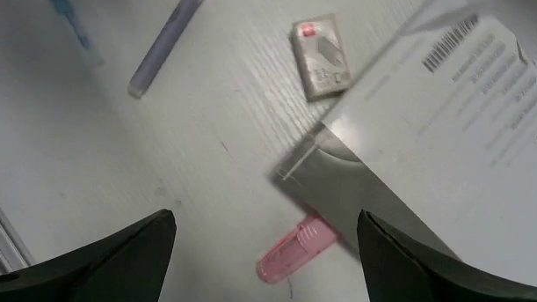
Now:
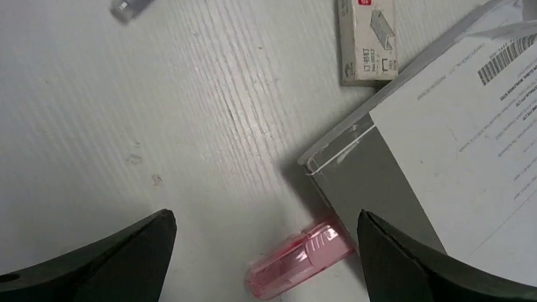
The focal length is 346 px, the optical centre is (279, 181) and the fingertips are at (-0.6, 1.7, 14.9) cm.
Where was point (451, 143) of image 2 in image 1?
[407, 129]
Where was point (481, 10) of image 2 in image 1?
[423, 6]
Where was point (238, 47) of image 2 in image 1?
[220, 94]
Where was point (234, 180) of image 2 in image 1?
[234, 193]
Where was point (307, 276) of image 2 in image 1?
[304, 260]
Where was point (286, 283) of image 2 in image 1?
[289, 268]
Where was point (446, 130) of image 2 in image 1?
[400, 119]
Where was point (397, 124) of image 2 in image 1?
[351, 125]
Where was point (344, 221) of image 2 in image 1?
[321, 212]
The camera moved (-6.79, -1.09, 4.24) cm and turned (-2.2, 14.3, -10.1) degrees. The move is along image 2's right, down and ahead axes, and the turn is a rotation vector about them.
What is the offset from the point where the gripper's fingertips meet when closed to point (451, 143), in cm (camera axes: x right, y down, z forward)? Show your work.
Match in image 1: (407, 129)
Lens distortion: small
Without the rotation = (407, 129) rotated by (2.2, -14.3, 10.1) degrees = (324, 134)
Parallax in x = 324 − 451 = -127 px
Pixels from centre = 324 − 279 = 45 px
Depth = (focal length × move right − pixels from centre × move ahead) / parallax = (346 × (-6.79) − 45 × 4.24) / (-127) = (-2349.34 − 190.8) / (-127) = -2540.14 / (-127) = 20.0 cm
Right of the camera = (x − centre x) × depth / focal length = (451 − 279) × 20.0 / 346 = 9.9 cm
Down from the camera = (y − centre y) × depth / focal length = (143 − 181) × 20.0 / 346 = -2.2 cm
Offset = (right, down, depth) − fingertips = (9.9, -2.2, 20.0) − (-0.6, 1.7, 14.9) = (10.5, -3.9, 5.1) cm
Between the fingers? no
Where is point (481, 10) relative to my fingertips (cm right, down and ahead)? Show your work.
Match in image 1: (423, 6)
Lens distortion: small
Without the rotation = (423, 6) rotated by (2.2, -14.3, 10.1) degrees = (359, 23)
Parallax in x = 359 − 481 = -122 px
Pixels from centre = 359 − 279 = 80 px
Depth = (focal length × move right − pixels from centre × move ahead) / parallax = (346 × (-6.79) − 80 × 4.24) / (-122) = (-2349.34 − 339.2) / (-122) = -2688.54 / (-122) = 22.0 cm
Right of the camera ≈ 13.0 cm
Down from the camera ≈ -11.0 cm
Offset = (right, down, depth) − fingertips = (13.0, -11.0, 22.0) − (-0.6, 1.7, 14.9) = (13.6, -12.7, 7.1) cm
Between the fingers? no
